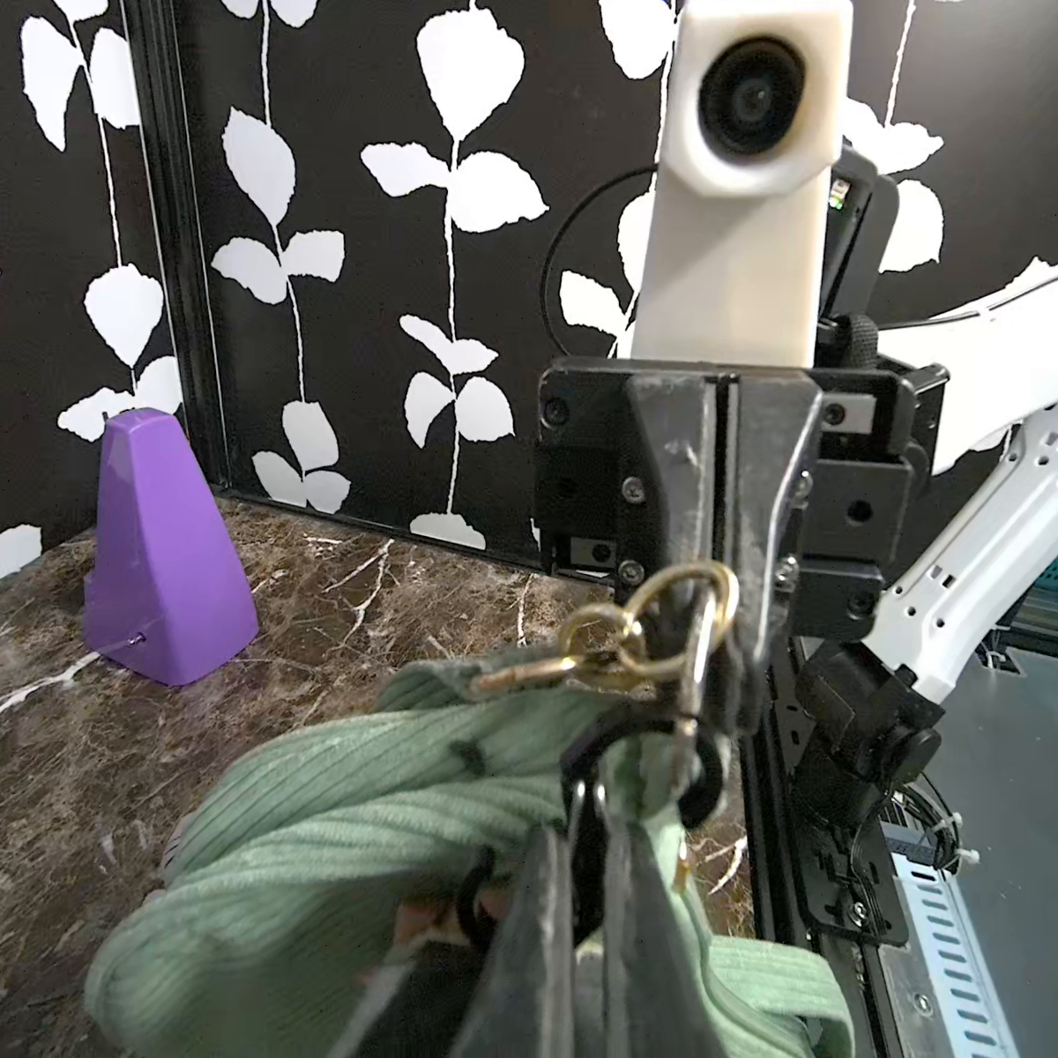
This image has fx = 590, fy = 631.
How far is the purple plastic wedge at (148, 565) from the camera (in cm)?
43.5
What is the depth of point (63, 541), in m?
0.631
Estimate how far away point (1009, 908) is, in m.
0.443
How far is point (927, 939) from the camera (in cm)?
41.2
